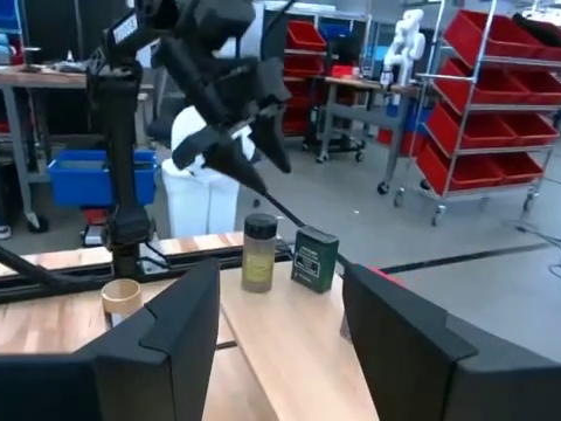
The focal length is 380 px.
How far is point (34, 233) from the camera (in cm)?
242.9
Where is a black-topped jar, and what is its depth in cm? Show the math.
Pixel: (261, 222)
Opposite edges: (256, 292), (261, 214)
Span in pixels = √((261 - 256)² + (292 - 214)²) = 78 px
True span ≈ 11.0 cm
Depth = focal length · true span / span in pixels = 380 · 11.0 / 78 = 53.6 cm
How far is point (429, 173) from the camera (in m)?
3.127
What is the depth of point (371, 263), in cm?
242.5
